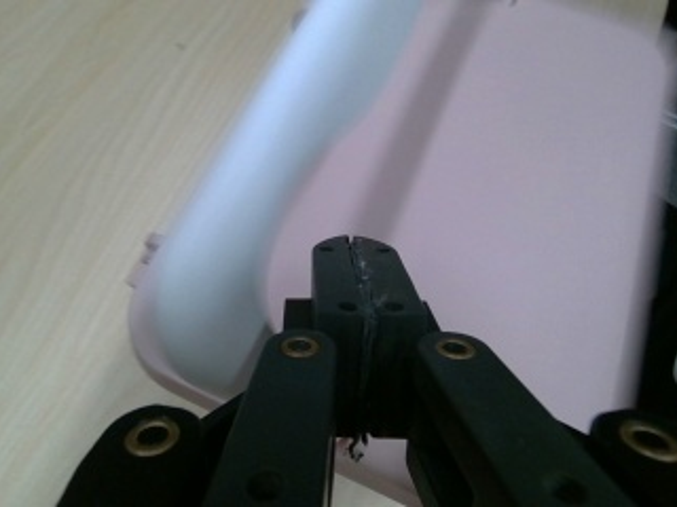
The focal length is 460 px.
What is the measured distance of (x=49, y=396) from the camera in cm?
26.5

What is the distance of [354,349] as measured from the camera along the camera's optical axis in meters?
0.08

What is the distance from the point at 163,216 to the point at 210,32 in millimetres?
177

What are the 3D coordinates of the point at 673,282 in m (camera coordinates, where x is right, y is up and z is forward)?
(0.285, -0.024, 0.407)

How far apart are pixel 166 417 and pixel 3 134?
14.56 inches

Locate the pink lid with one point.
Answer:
(517, 191)

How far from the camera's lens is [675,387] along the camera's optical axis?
1.211 ft

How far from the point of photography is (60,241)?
0.30m

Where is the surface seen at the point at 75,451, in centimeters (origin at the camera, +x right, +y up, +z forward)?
(-15.3, -11.5, 25.6)

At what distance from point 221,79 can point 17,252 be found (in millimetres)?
199

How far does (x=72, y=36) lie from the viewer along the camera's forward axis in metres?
0.37

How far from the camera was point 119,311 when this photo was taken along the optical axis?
289mm

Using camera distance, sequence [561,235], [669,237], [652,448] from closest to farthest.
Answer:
[652,448]
[561,235]
[669,237]

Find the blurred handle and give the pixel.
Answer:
[286,159]

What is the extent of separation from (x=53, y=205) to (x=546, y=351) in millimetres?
318

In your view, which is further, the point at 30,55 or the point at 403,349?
the point at 30,55

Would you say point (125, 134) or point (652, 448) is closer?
point (652, 448)

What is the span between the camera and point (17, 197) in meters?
0.31

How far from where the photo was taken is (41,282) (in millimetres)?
290
